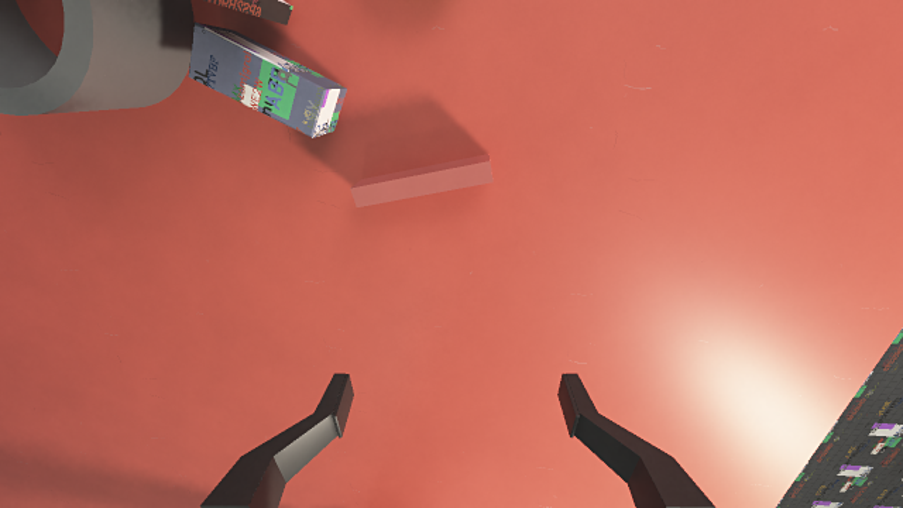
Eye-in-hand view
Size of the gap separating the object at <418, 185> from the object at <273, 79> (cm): 2.7 cm
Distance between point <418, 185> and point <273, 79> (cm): 7.3 cm
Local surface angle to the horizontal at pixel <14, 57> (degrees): 90°
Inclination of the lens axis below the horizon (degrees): 64°
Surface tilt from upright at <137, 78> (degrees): 0°
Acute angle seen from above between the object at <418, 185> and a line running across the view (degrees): 12°
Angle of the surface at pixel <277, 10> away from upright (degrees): 1°
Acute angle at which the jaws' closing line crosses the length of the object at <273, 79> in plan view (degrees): 26°
